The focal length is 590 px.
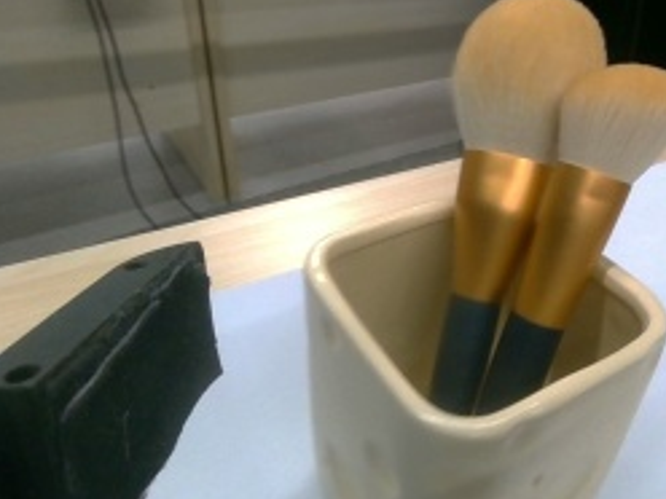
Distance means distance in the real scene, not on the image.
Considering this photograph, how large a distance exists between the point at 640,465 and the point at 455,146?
173.0cm

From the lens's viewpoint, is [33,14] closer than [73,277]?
No

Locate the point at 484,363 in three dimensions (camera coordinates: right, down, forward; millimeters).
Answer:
(48, 36, 179)

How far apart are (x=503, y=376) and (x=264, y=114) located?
1840 mm

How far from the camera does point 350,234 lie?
17.5 centimetres

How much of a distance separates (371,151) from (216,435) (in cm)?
162.8

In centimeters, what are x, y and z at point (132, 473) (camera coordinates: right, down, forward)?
(-2.3, 2.7, 7.5)

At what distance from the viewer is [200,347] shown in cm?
9.1

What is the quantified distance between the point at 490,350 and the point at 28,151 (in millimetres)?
1328

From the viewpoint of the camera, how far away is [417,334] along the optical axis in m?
0.210

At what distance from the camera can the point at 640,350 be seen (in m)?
0.136

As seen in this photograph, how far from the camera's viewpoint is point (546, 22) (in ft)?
0.510

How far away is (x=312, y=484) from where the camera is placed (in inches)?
9.14

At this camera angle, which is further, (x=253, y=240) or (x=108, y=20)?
(x=108, y=20)

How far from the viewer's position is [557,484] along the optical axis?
0.152m

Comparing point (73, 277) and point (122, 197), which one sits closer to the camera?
point (73, 277)

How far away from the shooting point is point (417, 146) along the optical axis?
1868mm

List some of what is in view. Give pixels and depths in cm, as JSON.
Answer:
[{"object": "cup", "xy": [468, 481], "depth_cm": 13.1}]
